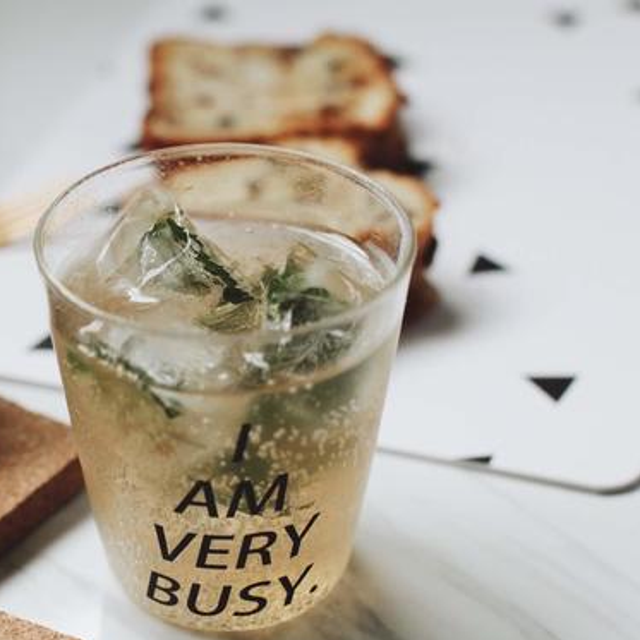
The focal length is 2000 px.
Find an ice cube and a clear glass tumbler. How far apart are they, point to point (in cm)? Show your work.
Ice cube: pixel (174, 268), depth ≈ 43.7 cm
Clear glass tumbler: pixel (227, 368), depth ≈ 40.6 cm
Offset across the image ≈ 2.4 cm
Depth offset = 43.7 − 40.6 = 3.1 cm
Total distance = √(offset across the image² + depth offset²) = √(2.4² + 3.1²) = 3.9 cm
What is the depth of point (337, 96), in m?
0.640
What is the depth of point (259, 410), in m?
0.409
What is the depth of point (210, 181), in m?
0.460
